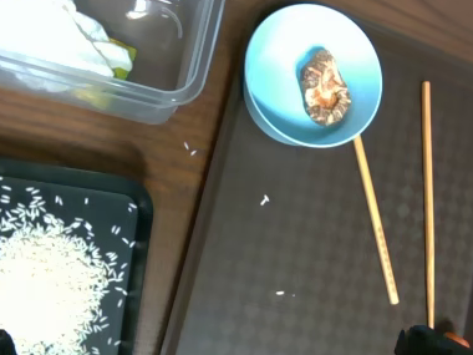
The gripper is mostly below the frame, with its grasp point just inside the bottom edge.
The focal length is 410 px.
1. whats the distance gripper tips -> the small light-blue bowl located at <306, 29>
Measure in cm.
About 34.1 cm.
2. In this picture, the chopstick located at <370, 197> is left of the gripper or right?
I'd say right.
3. How far ahead along the tool axis is the chopstick located at <370, 197> from the TCP? Measure in cm.
The chopstick located at <370, 197>: 27.4 cm.
